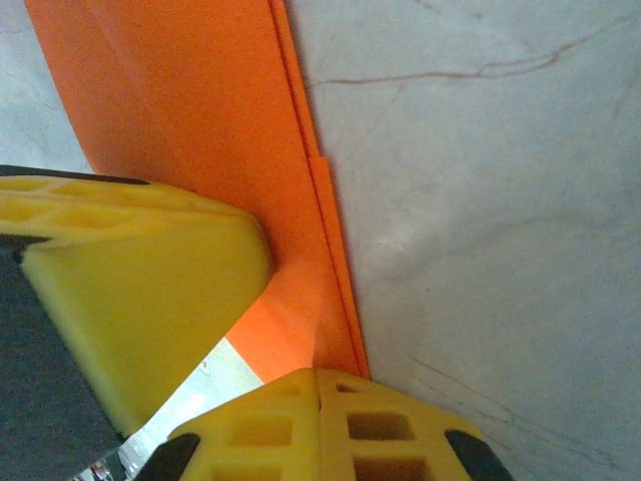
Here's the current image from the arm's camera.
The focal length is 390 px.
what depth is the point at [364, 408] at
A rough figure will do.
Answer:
6 cm.
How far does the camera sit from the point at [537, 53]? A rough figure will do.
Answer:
4 cm.
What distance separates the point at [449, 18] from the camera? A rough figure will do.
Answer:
4 cm.
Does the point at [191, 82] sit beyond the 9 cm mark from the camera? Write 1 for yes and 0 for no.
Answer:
0
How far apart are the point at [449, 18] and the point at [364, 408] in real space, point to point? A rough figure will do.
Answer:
6 cm.
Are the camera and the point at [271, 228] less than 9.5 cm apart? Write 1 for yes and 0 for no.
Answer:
1
